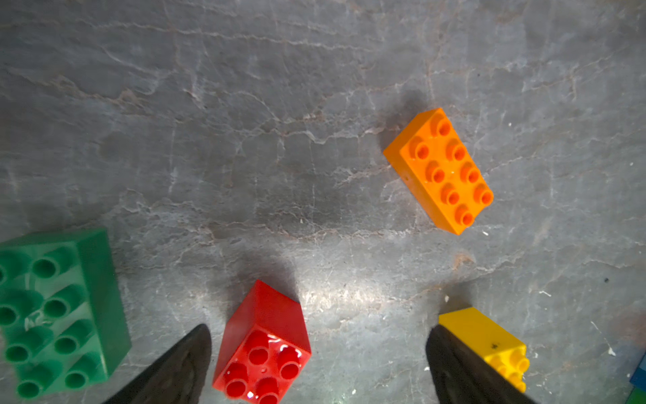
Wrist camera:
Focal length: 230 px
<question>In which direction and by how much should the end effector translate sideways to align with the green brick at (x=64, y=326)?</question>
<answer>Should be 10.8 centimetres left.</answer>
